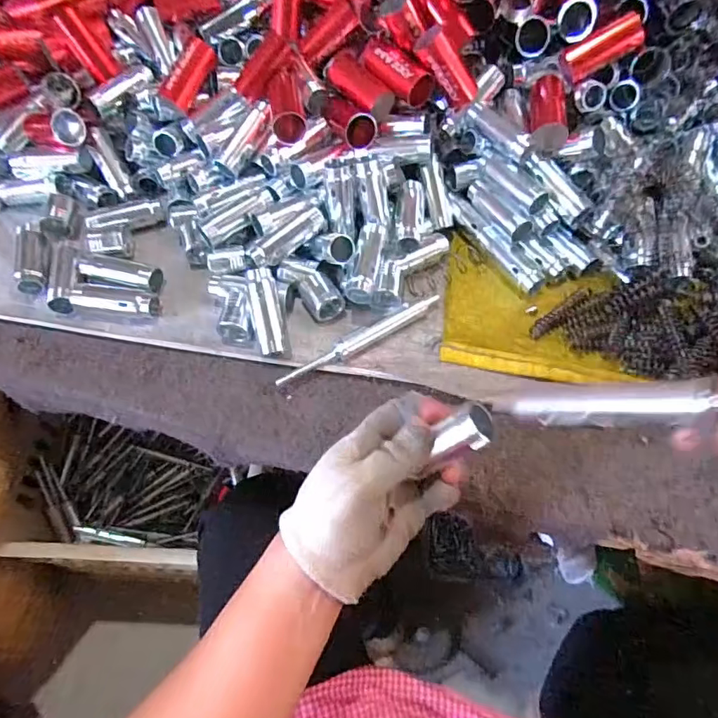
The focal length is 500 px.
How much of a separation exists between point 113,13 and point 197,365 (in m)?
0.39

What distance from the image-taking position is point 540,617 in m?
0.84

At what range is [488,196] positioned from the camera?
1.510ft

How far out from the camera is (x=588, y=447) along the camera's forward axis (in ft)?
1.23

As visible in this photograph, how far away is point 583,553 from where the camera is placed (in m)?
0.77

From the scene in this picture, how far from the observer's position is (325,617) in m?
0.28

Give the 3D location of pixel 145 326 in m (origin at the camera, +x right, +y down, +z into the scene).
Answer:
(-0.187, -0.029, 0.437)

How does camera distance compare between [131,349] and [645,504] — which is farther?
[131,349]

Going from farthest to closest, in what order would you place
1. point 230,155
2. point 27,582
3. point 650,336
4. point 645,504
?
point 27,582 → point 230,155 → point 650,336 → point 645,504

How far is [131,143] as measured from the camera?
1.573 feet

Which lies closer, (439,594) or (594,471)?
(594,471)

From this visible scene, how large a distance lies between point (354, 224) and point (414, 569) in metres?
0.61

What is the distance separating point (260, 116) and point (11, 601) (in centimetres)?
75.0

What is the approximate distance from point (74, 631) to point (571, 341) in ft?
2.90

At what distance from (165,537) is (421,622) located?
426 mm

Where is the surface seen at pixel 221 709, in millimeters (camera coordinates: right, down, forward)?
(-73, 186, 266)

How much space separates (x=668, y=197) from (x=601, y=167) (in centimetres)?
6.1

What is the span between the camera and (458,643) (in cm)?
81.6

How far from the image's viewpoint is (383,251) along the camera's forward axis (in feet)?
1.41

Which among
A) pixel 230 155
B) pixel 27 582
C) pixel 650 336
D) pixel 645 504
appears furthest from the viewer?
pixel 27 582

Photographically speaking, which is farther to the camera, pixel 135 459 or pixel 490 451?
pixel 135 459

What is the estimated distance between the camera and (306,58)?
48.5cm

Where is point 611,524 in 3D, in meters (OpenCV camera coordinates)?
(0.175, 0.115, 0.347)
